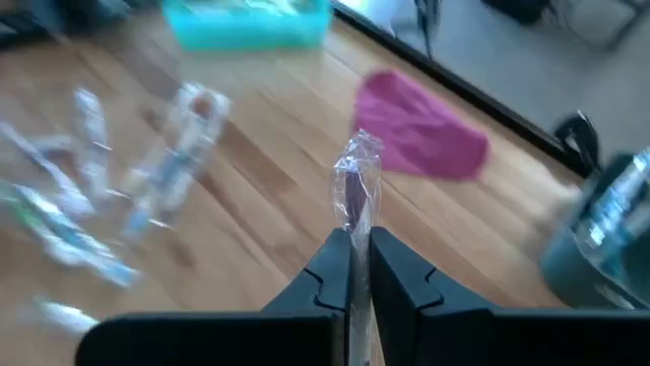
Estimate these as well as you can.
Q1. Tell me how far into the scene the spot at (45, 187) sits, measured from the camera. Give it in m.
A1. Its depth is about 0.359 m.

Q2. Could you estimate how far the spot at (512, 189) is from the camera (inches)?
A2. It's about 18.5 in away.

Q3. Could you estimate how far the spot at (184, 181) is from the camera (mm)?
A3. The spot at (184, 181) sits about 392 mm away.

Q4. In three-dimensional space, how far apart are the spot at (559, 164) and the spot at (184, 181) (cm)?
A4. Around 54.6 cm.

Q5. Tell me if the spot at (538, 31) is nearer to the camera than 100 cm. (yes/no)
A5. No.

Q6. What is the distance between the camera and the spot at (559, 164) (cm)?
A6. About 51.2 cm from the camera.

